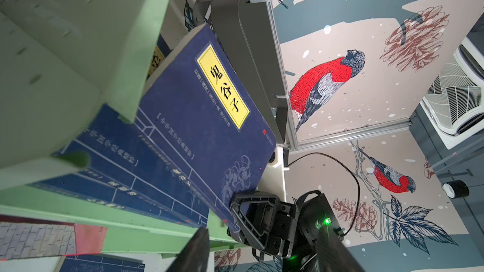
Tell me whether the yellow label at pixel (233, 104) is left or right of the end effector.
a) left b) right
a)
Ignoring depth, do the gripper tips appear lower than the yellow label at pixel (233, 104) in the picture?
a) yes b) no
a)
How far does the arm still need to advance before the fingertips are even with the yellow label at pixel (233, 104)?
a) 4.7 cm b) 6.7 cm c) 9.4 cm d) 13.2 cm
d)
